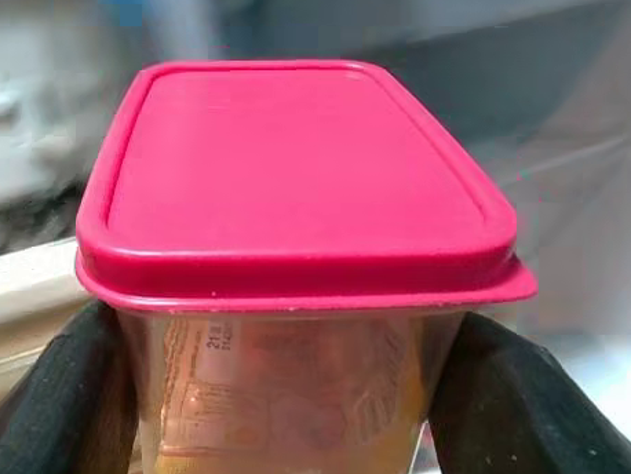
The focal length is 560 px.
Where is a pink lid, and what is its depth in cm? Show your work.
Pixel: (255, 186)
Endpoints: (87, 188), (492, 183)
Size in the image = √((492 - 87)² + (188 - 183)²) = 405 px
Actual size ≈ 6.2 cm
Distance = focal length × actual size / size in the image = 560 × 6.2 / 405 = 8.6 cm
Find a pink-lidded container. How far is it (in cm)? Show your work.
Pixel: (290, 234)
Endpoints: (93, 292), (535, 286)
Size in the image = √((535 - 93)² + (292 - 286)²) = 442 px
Actual size ≈ 5.6 cm
Distance = focal length × actual size / size in the image = 560 × 5.6 / 442 = 7.1 cm
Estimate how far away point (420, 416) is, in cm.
9.6
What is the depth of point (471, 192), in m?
0.083
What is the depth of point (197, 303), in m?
0.071
